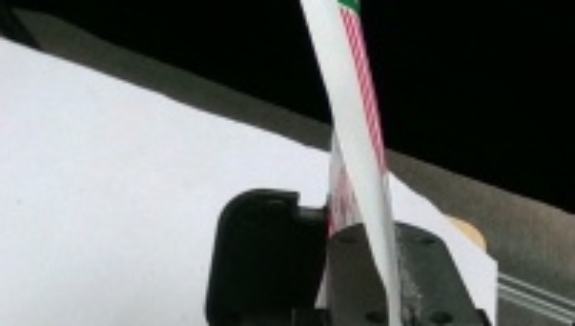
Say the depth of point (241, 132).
~0.558 meters.
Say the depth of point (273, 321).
~0.268 meters.
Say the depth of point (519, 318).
~1.354 meters.
